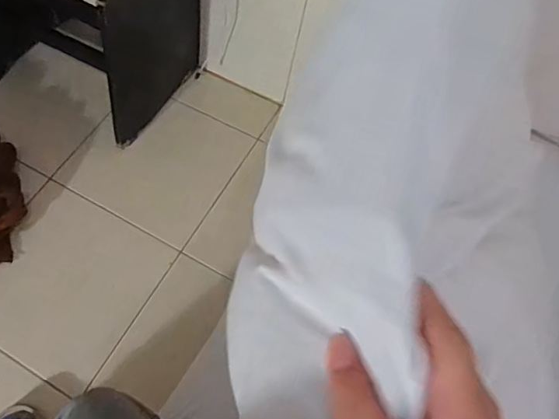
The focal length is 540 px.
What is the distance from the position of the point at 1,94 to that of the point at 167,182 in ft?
1.835

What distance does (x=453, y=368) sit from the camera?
0.217 metres

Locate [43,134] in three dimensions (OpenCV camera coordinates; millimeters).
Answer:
(-629, -198, 1346)

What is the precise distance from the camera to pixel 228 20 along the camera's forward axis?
1.354 meters

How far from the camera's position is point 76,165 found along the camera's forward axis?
52.13 inches

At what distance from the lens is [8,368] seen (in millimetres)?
1081

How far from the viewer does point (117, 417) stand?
55.3cm

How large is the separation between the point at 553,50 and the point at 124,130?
3.079ft

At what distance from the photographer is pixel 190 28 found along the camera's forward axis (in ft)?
4.508

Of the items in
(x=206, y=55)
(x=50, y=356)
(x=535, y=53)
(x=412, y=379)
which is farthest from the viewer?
(x=206, y=55)

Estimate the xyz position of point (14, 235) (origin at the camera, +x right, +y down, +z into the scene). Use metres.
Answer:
(-0.629, 0.063, 1.202)

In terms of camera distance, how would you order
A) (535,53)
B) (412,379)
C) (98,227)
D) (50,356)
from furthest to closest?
(98,227), (50,356), (535,53), (412,379)

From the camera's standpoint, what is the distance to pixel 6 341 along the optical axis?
1.103 metres

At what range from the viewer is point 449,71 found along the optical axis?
2.834 feet

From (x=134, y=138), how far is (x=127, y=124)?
0.154 ft

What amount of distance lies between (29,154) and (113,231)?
328 millimetres

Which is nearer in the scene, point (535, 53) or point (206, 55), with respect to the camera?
point (535, 53)

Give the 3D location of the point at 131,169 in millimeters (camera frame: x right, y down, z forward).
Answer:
(-372, -97, 1287)

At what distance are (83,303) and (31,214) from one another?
0.879 feet

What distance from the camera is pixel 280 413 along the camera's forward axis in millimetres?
254

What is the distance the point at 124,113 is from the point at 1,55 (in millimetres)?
432

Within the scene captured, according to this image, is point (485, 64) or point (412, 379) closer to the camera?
point (412, 379)
